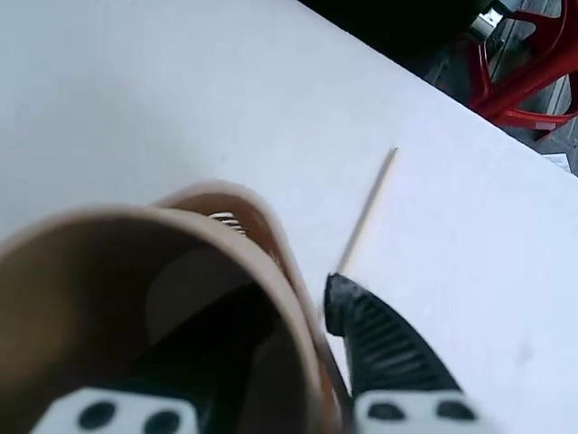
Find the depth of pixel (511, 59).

120.5 cm or so.

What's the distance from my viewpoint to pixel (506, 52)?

Looks like 120.3 cm.

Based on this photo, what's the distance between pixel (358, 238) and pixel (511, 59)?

Best guess: 120.2 cm.

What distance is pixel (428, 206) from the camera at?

Maybe 28.6 cm.

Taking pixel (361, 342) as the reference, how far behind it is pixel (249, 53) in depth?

17.7 cm more distance.

